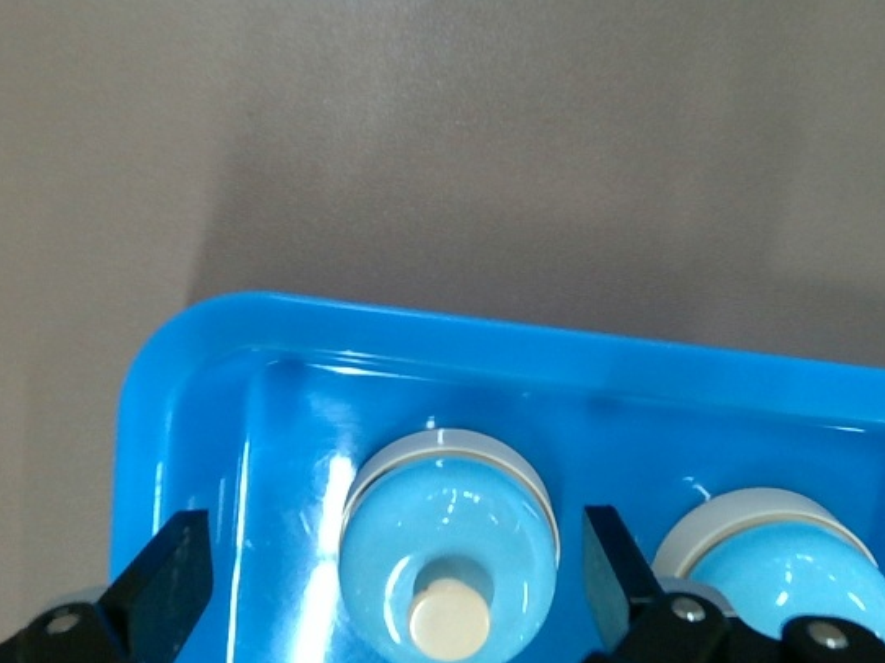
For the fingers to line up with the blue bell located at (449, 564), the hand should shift 13 millimeters right.
